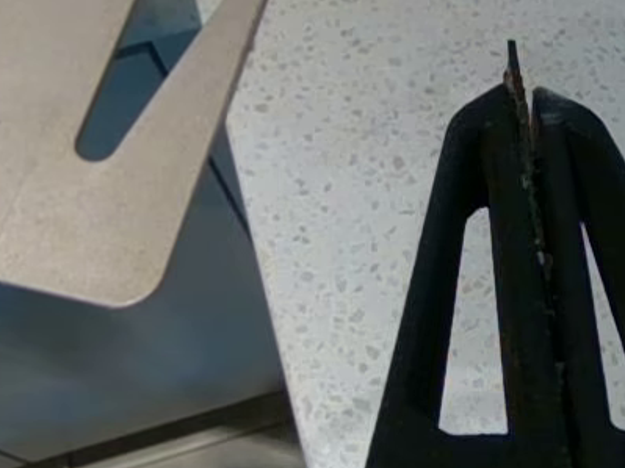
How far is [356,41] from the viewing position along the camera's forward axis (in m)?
0.38

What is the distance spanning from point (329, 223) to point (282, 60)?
0.07 meters

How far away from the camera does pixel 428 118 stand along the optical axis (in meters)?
0.37

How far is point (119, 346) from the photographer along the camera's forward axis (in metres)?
0.85

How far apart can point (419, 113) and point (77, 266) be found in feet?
0.43

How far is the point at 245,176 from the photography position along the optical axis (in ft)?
1.21

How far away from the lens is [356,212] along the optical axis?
0.36 meters

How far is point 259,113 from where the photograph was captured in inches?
14.81

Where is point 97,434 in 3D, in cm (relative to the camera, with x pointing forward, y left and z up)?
(109.5, 21.8, -20.6)

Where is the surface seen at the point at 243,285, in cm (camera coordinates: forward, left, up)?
(79.5, 5.0, -3.8)

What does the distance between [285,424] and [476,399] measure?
92.7cm

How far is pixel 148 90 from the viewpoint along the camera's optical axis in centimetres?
39.3

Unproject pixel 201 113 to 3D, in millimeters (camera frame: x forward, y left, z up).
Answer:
(373, 40, 45)

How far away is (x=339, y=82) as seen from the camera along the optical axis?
0.38 m

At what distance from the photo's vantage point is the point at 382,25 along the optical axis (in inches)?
15.10
